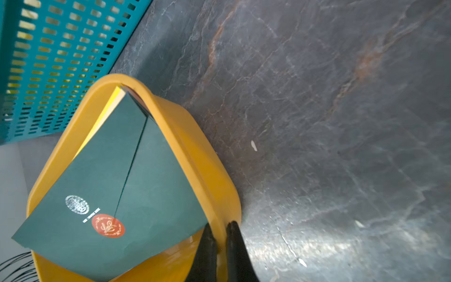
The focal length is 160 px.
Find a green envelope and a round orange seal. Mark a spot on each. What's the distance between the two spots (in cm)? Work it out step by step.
Green envelope: pixel (124, 176), depth ≈ 13.4 cm
Round orange seal: pixel (108, 226), depth ≈ 15.7 cm
Difference across the image ≈ 5.9 cm
Depth difference = 15.7 - 13.4 = 2.3 cm
Total distance = sqrt(difference across the image^2 + depth difference^2) = sqrt(5.9^2 + 2.3^2) = 6.3 cm
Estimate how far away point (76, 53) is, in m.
0.17
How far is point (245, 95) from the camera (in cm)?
13.3
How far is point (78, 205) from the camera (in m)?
0.15
